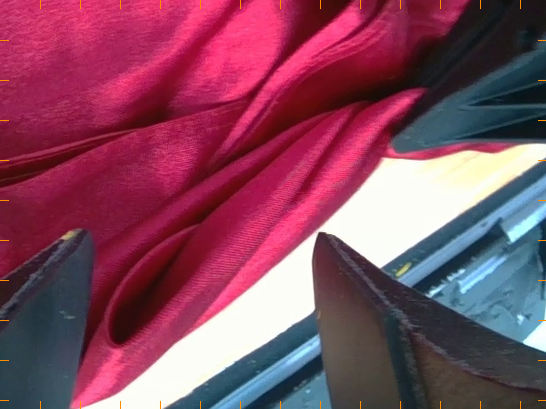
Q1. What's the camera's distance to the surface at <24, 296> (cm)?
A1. 9.3 cm

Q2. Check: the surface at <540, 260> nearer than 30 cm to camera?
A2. no

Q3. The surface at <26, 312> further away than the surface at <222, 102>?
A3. no

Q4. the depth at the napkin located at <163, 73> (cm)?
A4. 17.8 cm

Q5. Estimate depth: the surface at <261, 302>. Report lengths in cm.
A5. 25.2 cm

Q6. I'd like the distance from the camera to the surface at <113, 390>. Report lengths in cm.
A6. 18.3 cm

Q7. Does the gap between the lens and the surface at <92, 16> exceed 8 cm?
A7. yes

